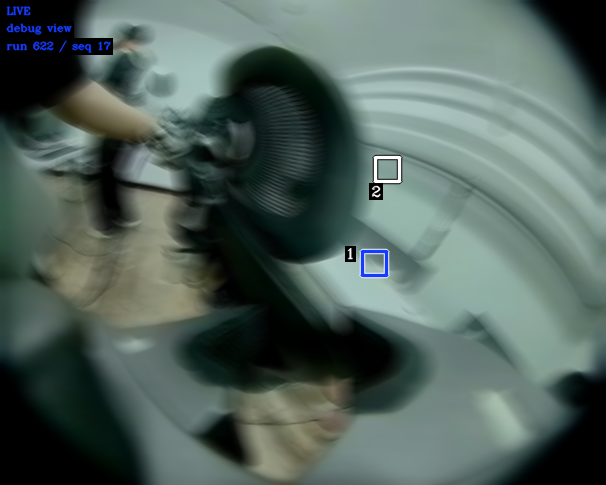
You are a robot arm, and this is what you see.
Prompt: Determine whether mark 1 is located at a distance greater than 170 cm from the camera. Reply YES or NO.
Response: NO

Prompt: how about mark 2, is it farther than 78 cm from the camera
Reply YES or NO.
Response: YES

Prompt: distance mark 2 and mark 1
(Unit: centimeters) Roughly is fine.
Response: 97

